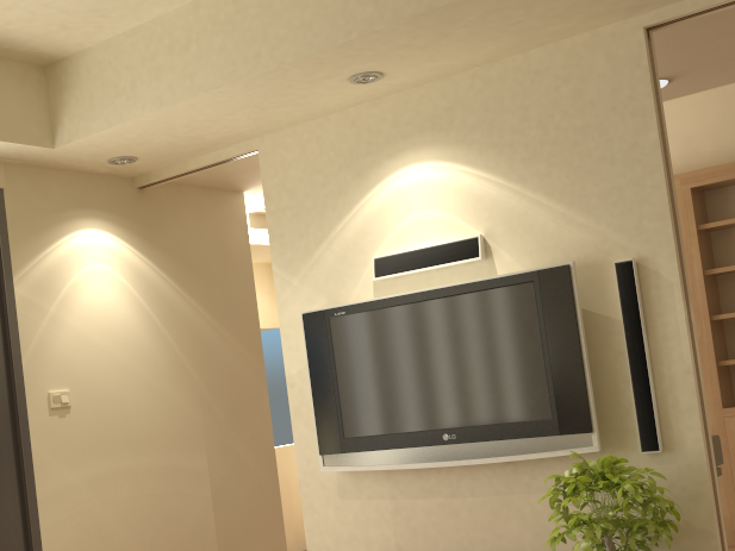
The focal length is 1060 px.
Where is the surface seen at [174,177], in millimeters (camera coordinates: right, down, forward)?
(-1045, -528, 5709)

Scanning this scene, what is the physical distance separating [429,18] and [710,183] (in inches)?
145

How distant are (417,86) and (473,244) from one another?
781 mm

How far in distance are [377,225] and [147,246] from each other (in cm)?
156

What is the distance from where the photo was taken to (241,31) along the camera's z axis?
4346mm

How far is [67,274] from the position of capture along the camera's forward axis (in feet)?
17.4

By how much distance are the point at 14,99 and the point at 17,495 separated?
1.85 metres

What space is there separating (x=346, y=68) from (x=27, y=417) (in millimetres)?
2231

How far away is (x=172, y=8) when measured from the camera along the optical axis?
179 inches

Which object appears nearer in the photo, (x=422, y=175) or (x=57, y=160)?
(x=422, y=175)

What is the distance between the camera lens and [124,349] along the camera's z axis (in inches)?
218

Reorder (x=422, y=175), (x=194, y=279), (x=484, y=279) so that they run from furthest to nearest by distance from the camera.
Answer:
1. (x=194, y=279)
2. (x=422, y=175)
3. (x=484, y=279)

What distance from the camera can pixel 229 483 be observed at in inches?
237

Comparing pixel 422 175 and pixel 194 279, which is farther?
pixel 194 279

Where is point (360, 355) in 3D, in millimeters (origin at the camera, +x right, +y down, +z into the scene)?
(-33, 364, 4802)

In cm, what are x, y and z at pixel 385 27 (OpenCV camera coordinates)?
(6, -91, 397)

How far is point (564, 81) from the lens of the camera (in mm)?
4410

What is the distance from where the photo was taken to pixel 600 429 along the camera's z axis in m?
4.28

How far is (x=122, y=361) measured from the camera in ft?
18.1

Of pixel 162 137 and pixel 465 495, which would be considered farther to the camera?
pixel 162 137

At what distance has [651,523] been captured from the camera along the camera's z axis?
4.16m

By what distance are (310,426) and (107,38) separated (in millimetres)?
2037

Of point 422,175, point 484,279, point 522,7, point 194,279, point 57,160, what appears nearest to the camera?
point 522,7
